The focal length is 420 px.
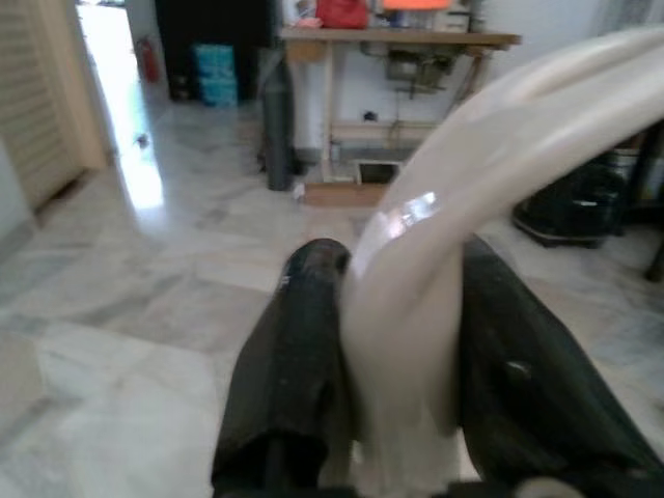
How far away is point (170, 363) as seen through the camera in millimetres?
1018

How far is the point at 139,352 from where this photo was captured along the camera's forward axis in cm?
104.5

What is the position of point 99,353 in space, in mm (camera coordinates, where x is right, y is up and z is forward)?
(-580, -273, 1037)

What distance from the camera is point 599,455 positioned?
0.241 feet

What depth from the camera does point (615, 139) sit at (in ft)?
0.285

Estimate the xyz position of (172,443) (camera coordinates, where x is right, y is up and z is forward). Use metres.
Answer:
(-0.325, -0.407, 0.849)

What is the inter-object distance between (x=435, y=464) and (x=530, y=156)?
6.2 cm

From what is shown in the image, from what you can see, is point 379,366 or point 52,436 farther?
point 52,436

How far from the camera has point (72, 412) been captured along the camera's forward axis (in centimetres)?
89.8

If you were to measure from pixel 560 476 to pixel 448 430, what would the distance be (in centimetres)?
2.6

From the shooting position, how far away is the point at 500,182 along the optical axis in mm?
89

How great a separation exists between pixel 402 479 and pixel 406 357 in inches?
1.01

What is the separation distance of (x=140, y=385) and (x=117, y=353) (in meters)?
0.137

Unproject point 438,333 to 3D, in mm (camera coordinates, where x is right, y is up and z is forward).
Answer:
(16, -14, 65)

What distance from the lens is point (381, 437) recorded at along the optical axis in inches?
2.79

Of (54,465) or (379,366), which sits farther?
(54,465)

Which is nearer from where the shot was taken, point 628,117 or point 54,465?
point 628,117

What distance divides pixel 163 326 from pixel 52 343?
0.871 ft

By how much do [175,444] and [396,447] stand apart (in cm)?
92.2

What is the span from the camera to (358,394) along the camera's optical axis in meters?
0.069

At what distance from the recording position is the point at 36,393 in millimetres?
934
